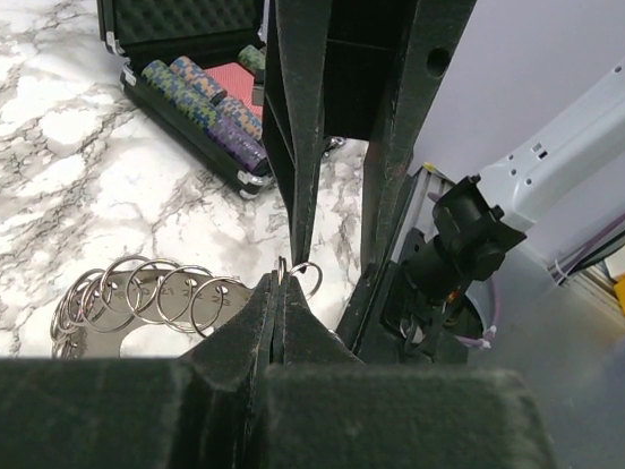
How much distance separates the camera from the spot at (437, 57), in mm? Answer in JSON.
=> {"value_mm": 152}
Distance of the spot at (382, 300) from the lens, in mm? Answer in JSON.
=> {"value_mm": 505}
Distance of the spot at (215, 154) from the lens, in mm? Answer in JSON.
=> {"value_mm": 472}
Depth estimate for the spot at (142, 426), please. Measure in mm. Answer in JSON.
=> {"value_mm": 31}
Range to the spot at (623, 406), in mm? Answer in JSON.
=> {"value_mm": 619}
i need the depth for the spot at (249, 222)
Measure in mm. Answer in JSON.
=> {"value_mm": 474}
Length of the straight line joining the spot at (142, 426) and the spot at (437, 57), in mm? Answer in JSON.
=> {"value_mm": 153}
